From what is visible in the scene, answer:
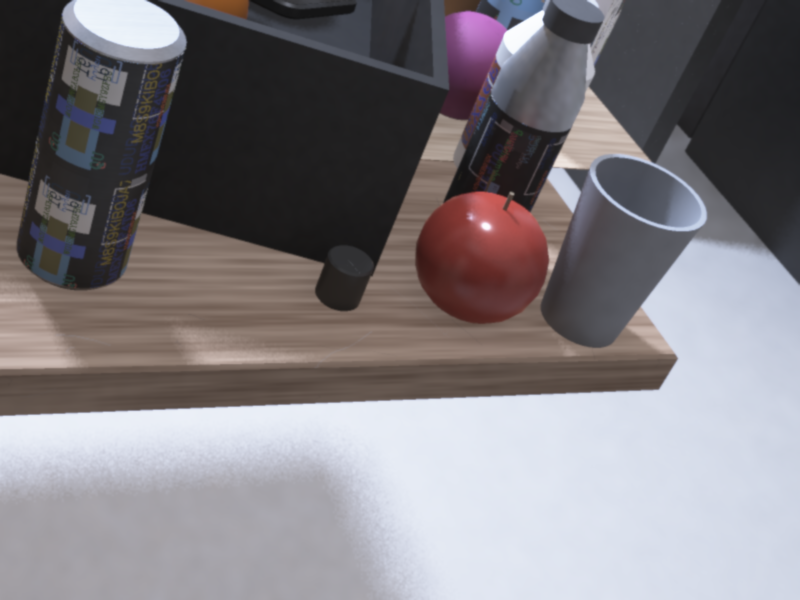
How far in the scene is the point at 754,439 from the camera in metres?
2.092

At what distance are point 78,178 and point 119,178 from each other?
1.8 cm

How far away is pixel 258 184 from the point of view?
0.672m

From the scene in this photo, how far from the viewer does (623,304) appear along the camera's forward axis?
0.704 meters

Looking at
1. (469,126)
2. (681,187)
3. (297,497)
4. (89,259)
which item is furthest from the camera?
(297,497)

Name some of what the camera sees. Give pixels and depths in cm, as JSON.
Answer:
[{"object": "can", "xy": [98, 140], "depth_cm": 56.4}, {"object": "cup", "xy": [618, 247], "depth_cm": 67.8}]

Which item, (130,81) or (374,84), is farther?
(374,84)

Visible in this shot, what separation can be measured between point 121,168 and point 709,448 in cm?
160.3

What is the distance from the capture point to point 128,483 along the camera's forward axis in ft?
5.211

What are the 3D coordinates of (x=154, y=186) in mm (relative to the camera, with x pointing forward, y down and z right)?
(673, -58, -126)

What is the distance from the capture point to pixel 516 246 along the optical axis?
0.666 m

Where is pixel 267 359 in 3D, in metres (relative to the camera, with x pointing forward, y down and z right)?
(0.628, 0.029, -0.064)

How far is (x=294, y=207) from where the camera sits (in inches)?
26.79

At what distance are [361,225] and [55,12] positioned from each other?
0.610ft

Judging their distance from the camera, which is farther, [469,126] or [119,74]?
[469,126]

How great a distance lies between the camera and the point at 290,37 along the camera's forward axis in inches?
24.62

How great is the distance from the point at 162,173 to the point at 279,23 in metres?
0.261

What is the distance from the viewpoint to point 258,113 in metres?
0.646
